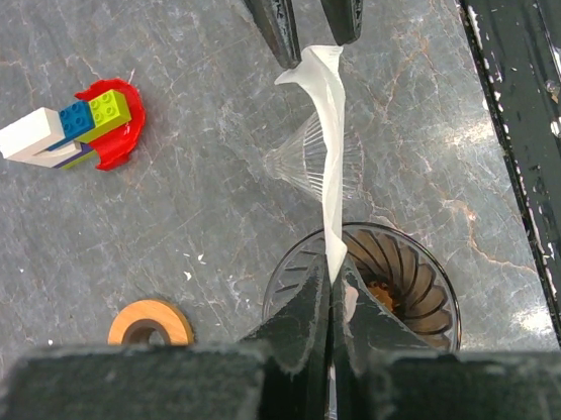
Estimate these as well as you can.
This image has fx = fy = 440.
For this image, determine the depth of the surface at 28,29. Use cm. 61.0 cm
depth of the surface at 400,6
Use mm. 433 mm
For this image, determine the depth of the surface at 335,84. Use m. 0.156 m
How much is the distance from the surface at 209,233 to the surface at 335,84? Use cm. 35.8 cm
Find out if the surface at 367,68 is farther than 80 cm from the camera No
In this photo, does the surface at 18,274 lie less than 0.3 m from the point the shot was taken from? No
